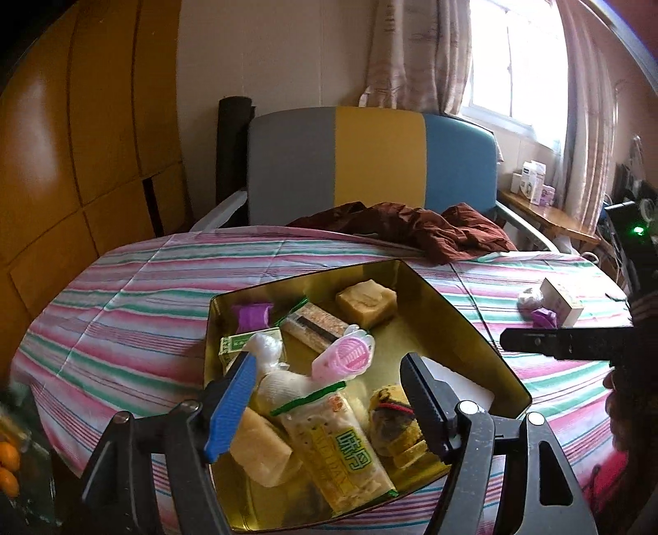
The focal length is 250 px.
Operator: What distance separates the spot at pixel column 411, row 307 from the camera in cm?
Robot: 35
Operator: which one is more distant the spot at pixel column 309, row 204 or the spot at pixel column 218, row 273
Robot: spot at pixel column 309, row 204
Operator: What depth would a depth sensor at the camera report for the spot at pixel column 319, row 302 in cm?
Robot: 37
